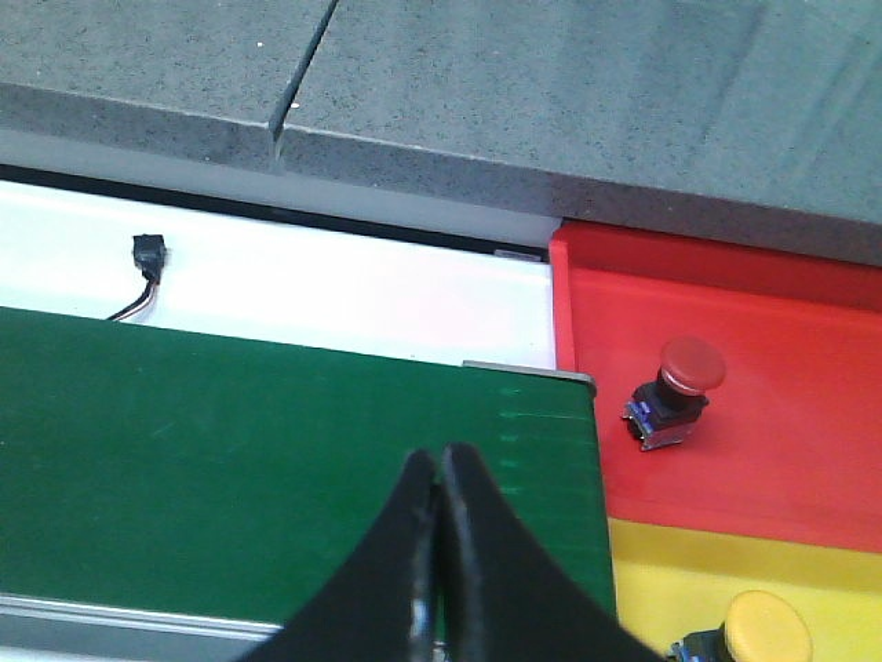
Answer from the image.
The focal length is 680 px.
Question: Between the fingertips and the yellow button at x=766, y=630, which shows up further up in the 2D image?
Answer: The fingertips.

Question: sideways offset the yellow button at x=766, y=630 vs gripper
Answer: Right by 14.1 centimeters.

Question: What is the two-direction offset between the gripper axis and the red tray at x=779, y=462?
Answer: Right by 22.0 centimeters; down by 17.8 centimeters.

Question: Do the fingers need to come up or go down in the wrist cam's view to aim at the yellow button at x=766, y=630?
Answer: Down.

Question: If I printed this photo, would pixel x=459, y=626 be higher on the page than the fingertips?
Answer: No.

